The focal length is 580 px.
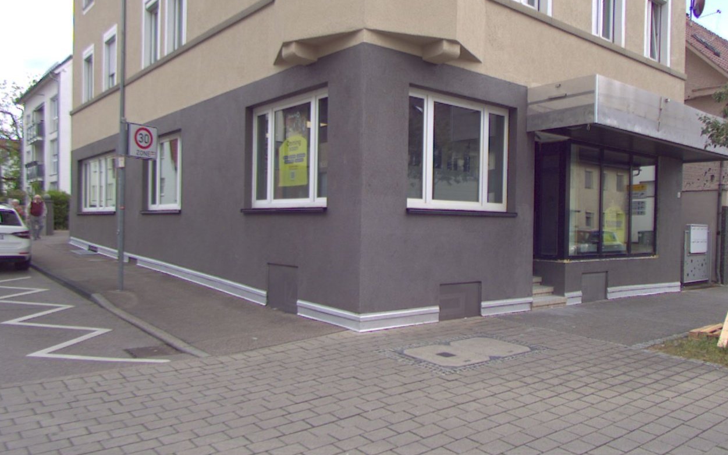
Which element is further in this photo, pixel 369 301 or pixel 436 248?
pixel 436 248

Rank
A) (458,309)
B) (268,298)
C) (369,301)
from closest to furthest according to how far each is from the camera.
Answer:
(369,301)
(458,309)
(268,298)

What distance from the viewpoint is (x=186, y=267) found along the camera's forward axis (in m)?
12.0

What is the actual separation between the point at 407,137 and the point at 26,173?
46.0 metres

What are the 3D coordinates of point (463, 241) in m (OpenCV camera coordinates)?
(1.49, 0.20, 8.58)

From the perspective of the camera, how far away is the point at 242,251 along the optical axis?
9992 millimetres

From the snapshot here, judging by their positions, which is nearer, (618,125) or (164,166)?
(618,125)

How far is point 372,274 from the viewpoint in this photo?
7.54 m

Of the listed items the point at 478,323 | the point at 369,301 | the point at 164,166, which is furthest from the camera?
the point at 164,166

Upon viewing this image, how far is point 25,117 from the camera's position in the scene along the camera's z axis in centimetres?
4860

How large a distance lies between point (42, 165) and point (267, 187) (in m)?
39.9

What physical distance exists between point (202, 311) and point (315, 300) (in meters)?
1.82

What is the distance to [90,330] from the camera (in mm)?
7639

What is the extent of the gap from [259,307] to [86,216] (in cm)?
1183

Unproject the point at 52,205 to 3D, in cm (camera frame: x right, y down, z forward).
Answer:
(-1363, -92, 2572)

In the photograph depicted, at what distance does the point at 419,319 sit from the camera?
26.4 feet

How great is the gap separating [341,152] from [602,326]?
173 inches

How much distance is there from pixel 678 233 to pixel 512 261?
6.35 metres

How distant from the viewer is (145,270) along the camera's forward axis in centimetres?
1304

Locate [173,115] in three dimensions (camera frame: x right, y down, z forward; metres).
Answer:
(-4.12, -2.33, 12.62)

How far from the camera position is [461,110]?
1059 centimetres

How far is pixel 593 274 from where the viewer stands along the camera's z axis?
434 inches

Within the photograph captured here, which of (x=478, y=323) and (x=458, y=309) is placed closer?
(x=478, y=323)
